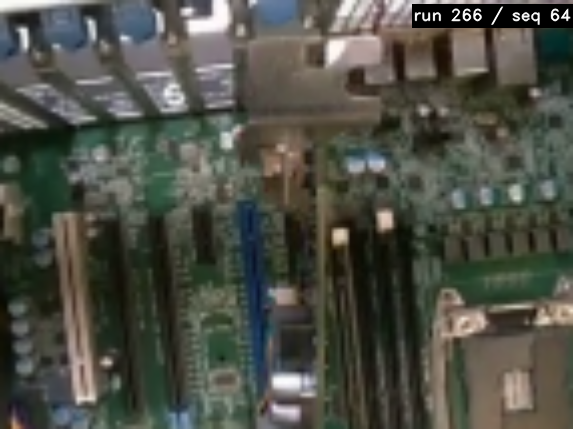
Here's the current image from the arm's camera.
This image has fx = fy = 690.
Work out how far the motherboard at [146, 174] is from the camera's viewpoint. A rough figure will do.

316 millimeters

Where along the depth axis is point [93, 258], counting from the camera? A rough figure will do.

312 millimeters

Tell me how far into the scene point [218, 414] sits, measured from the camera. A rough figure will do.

315 millimeters

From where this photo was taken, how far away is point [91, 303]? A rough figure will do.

311 millimeters

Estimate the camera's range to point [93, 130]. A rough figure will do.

315 millimeters

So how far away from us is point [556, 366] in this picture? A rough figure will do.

325 millimeters

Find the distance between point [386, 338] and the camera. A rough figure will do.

315 millimeters

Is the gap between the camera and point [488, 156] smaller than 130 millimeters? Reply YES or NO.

NO

